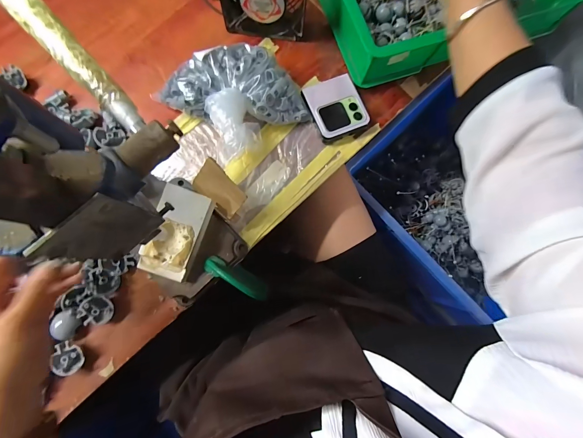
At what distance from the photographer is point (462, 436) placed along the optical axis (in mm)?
166

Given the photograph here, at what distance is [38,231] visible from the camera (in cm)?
15.9

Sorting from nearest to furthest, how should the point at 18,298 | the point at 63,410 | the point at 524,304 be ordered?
the point at 524,304
the point at 18,298
the point at 63,410

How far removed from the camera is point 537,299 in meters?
0.21

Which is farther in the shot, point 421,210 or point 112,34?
point 421,210

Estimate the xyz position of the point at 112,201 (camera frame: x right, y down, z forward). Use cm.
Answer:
(-11.1, -1.1, 17.5)

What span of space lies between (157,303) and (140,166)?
9.38 inches

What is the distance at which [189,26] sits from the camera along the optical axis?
0.47 metres

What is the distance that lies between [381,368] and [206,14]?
1.843ft

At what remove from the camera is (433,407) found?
0.19 m

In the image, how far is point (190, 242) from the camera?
337 millimetres

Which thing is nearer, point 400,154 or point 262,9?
point 262,9

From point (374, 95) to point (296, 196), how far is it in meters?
0.21

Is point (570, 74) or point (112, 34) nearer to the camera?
point (112, 34)

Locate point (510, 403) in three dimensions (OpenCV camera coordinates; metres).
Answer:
(0.128, 0.107, 0.164)

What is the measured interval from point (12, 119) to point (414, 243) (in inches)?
22.31

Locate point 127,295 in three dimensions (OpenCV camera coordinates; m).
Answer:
(-0.222, 0.103, 0.380)

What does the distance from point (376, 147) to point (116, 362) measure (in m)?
0.57

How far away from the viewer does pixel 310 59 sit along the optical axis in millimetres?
455

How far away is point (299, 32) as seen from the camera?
0.44m

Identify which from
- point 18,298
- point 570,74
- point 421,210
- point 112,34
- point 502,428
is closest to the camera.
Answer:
point 502,428

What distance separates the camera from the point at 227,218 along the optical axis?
1.215ft

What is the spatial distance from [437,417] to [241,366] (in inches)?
6.63
